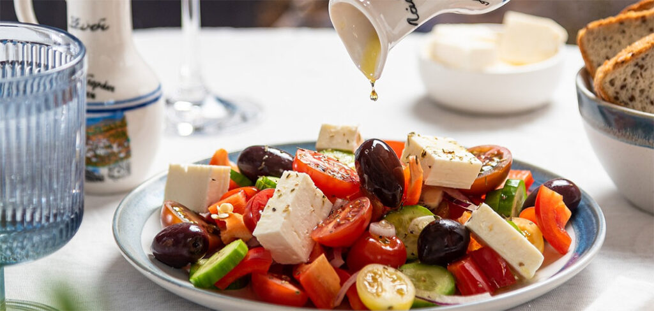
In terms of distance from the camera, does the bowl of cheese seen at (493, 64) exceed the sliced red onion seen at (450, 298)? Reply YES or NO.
YES.
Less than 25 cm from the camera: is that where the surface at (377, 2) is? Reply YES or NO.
NO.
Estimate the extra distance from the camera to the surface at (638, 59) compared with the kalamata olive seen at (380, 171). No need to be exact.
9 cm.
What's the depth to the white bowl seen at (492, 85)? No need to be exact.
80 cm.
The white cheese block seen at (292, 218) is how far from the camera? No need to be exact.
53 cm.
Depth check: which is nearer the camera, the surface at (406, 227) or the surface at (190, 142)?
The surface at (406, 227).
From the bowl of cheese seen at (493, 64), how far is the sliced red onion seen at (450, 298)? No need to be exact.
35 cm.
